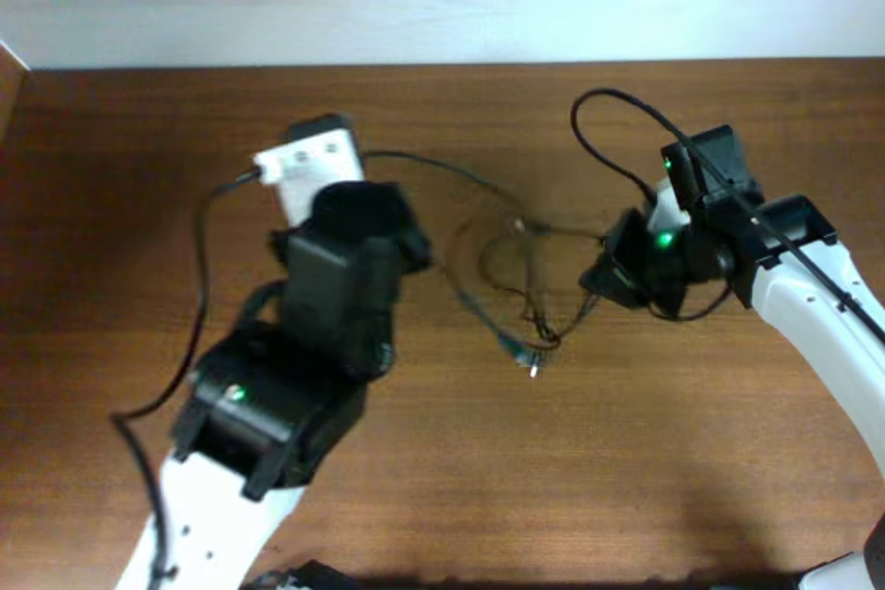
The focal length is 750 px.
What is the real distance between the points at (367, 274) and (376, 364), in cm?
7.5
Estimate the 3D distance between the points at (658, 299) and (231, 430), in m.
0.423
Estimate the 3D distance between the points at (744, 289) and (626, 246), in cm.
14.7
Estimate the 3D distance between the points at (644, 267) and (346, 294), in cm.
34.8
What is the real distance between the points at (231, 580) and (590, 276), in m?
0.466
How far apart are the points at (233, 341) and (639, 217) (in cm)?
41.1
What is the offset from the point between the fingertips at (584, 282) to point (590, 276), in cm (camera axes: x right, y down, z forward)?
0.6, -0.7, -1.2
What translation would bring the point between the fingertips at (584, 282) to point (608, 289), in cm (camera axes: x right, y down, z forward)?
1.9, 0.7, -6.3
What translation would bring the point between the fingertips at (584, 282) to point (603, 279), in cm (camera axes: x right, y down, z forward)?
1.4, -0.2, -6.6
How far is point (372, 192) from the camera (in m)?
0.435
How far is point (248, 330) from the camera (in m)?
0.442
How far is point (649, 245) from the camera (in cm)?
68.8
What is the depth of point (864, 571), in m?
0.545
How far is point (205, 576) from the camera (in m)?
0.388
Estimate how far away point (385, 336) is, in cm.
46.1
